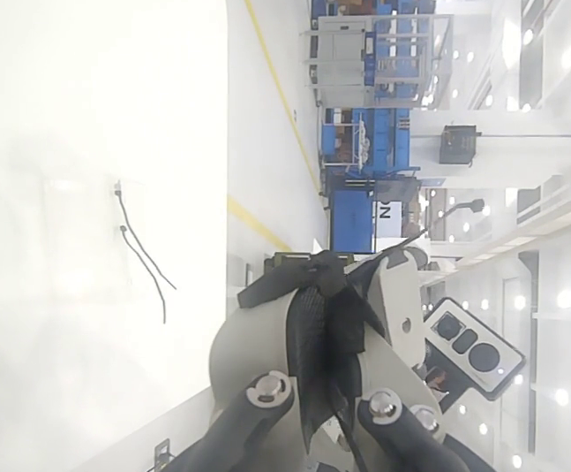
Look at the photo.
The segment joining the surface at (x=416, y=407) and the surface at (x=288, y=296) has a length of 5.6 cm.
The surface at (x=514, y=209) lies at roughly 588.8 cm from the camera.
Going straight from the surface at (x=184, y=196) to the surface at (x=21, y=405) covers 29.6 cm.
